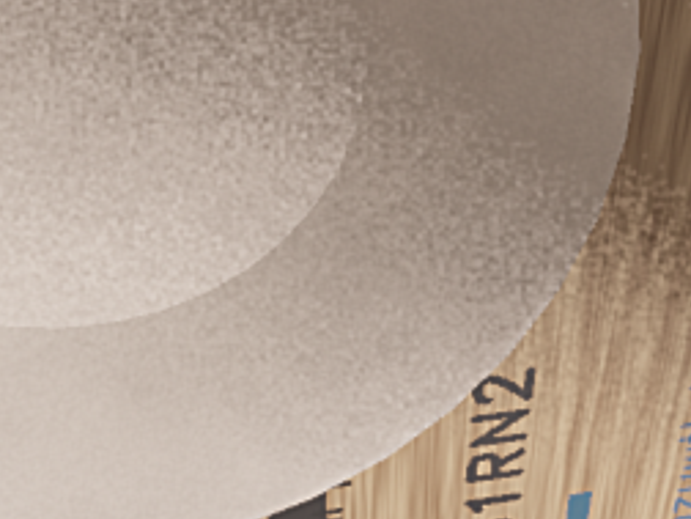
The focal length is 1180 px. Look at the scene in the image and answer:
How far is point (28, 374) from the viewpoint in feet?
0.572

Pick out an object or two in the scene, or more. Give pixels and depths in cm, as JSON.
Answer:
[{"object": "plate", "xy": [154, 78], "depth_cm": 15.3}]

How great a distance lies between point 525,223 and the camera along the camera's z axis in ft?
0.530

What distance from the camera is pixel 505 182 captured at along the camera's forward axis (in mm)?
160

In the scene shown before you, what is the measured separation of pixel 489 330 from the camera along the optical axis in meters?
0.170

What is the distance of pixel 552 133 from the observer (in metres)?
0.154

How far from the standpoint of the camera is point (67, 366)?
0.176 meters
